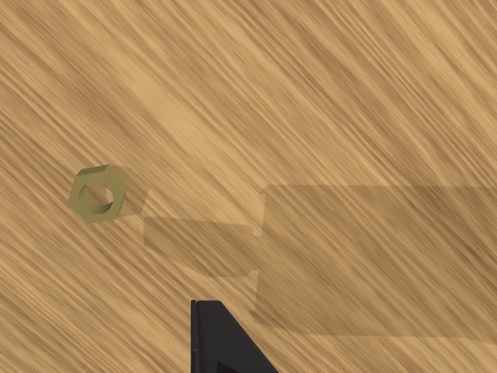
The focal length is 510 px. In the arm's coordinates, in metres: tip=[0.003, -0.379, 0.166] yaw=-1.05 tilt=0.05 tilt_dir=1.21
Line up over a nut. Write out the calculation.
Nut: pixel (89, 207)
Spot straight below the gripper: (82, 209)
Gap right in the picture: about 0.002 m
Gap up in the picture: about -0.001 m
Picture right, in the arm's axes = (cos(yaw), sin(yaw)) = (cos(-1.05), sin(-1.05)) = (0.498, -0.867)
Picture up, in the arm's axes = (-sin(yaw), cos(yaw)) = (0.867, 0.498)
Move = gap right * picture right + gap up * picture up = 0.002 * (0.498, -0.867) + (-0.001) * (0.867, 0.498) = (0.000, -0.002) m
Goal = tip + move = (0.003, -0.379) + (0.000, -0.002) = (0.003, -0.381) m
Distance to move = sqrt(0.000^2 + (-0.002)^2) = 0.002 m
Lined up before the move (within 0.02 m)? 0.002 < 0.02, so yes
